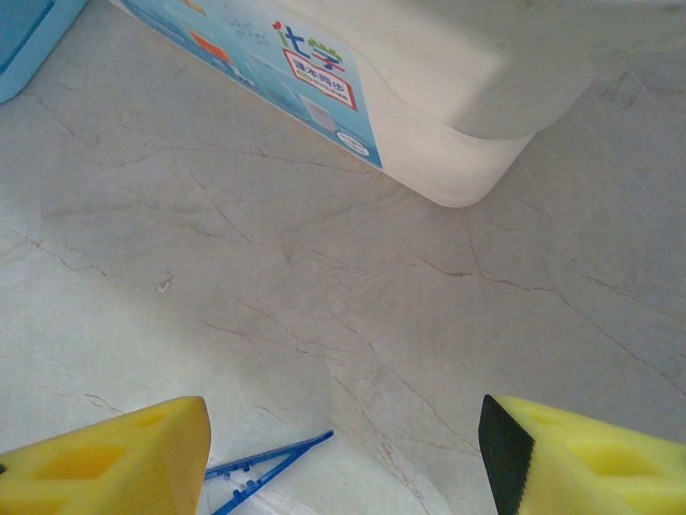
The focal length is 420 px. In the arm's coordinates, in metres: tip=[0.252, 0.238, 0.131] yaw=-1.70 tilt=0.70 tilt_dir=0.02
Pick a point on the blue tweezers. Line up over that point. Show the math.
Blue tweezers: pixel (292, 451)
Where the gripper would land: (374, 385)
Gap right in the image ≈ -0.040 m
Gap up in the image ≈ -0.031 m
Image right, in the arm's axes = (cos(yaw), sin(yaw)) = (cos(-1.70), sin(-1.70)) = (-0.129, -0.992)
Image up, in the arm's axes = (-sin(yaw), cos(yaw)) = (0.992, -0.129)
Move = gap right × image right + gap up × image up = -0.040 × (-0.129, -0.992) + (-0.031) × (0.992, -0.129) = (-0.026, 0.044) m
Goal = tip + move = (0.252, 0.238) + (-0.026, 0.044) = (0.226, 0.282) m
Distance to move = √((-0.026)² + 0.044²) = 0.051 m
Lined up to begin with (within 0.02 m)? 0.051 ≥ 0.02, so no
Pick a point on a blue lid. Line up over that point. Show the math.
Blue lid: pixel (23, 16)
Where the gripper would land: (374, 385)
Gap right in the image ≈ -0.227 m
Gap up in the image ≈ 0.236 m
Image right, in the arm's axes = (cos(yaw), sin(yaw)) = (cos(-1.70), sin(-1.70)) = (-0.129, -0.992)
Image up, in the arm's axes = (-sin(yaw), cos(yaw)) = (0.992, -0.129)
Move = gap right × image right + gap up × image up = -0.227 × (-0.129, -0.992) + 0.236 × (0.992, -0.129) = (0.263, 0.195) m
Goal = tip + move = (0.252, 0.238) + (0.263, 0.195) = (0.515, 0.433) m
Distance to move = √(0.263² + 0.195²) = 0.327 m
Lined up to begin with (within 0.02 m)? 0.327 ≥ 0.02, so no
